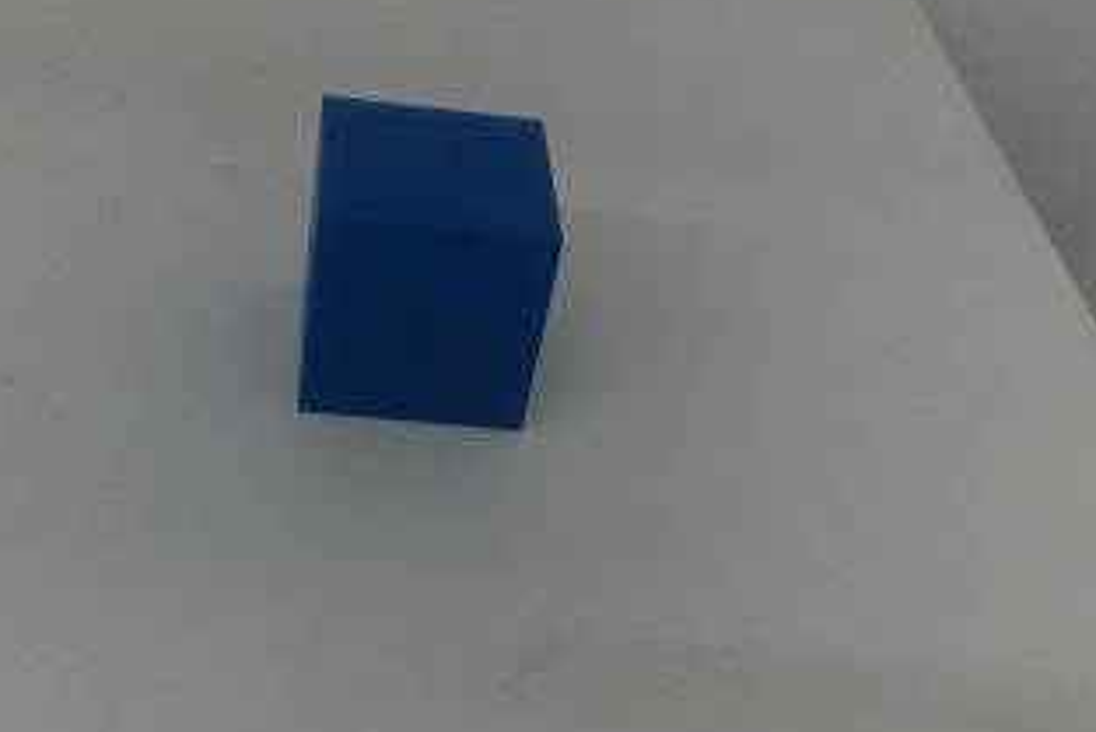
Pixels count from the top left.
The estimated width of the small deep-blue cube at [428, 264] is 5.1 centimeters.
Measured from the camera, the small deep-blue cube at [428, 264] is 33.2 centimeters away.
